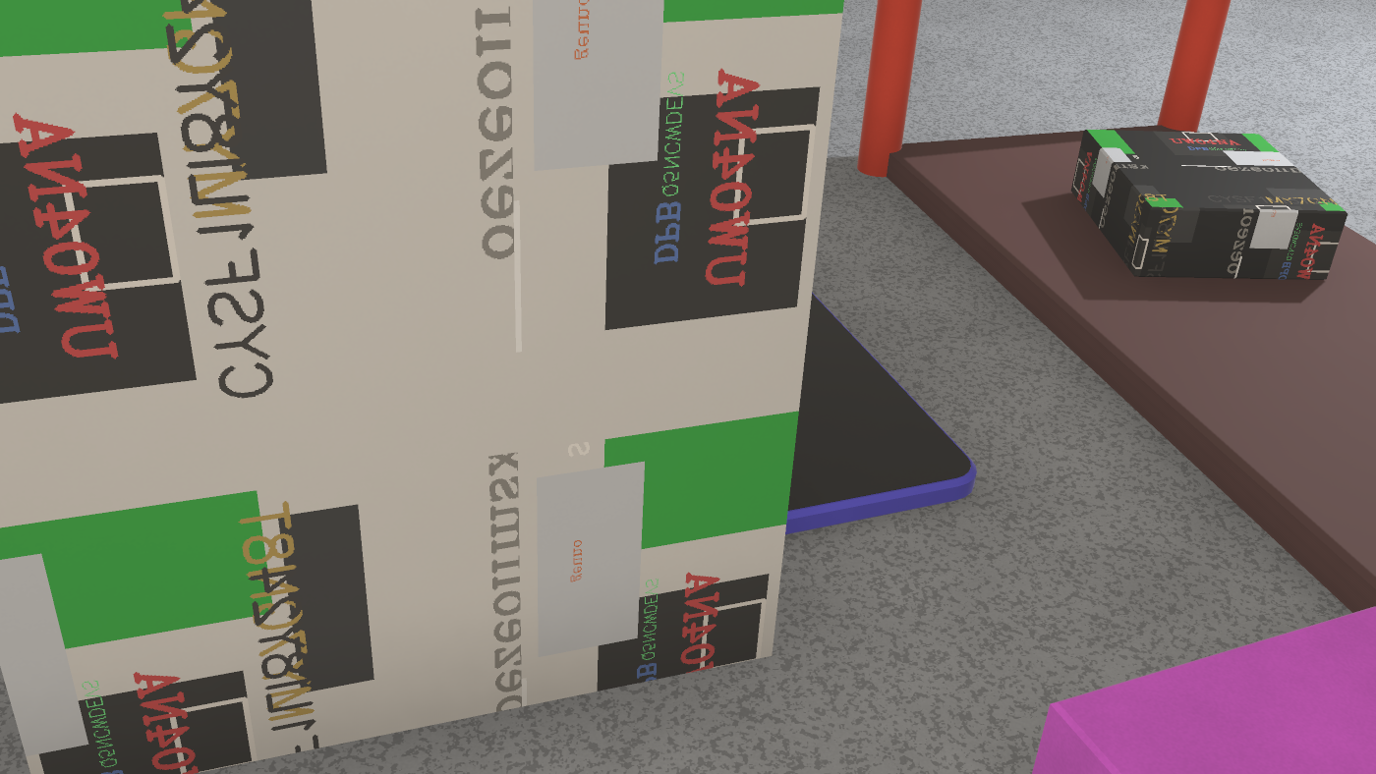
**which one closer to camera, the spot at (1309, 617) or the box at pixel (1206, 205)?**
the spot at (1309, 617)

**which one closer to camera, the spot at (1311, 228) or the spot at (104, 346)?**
the spot at (104, 346)

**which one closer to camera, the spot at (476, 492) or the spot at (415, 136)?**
the spot at (415, 136)

